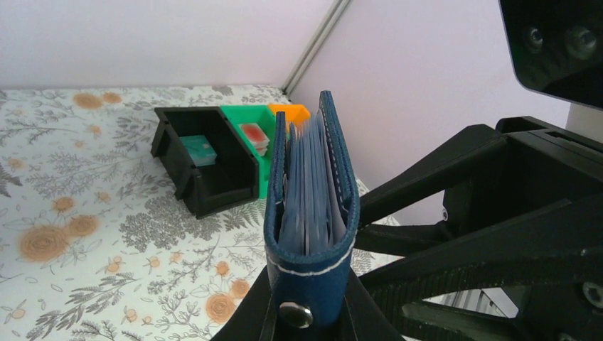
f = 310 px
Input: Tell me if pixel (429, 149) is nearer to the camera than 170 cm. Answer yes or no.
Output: yes
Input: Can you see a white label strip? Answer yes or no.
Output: no
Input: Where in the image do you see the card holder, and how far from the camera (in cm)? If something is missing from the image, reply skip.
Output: (313, 214), 6.4 cm
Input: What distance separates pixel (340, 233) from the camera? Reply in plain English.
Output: Maybe 5.9 cm.
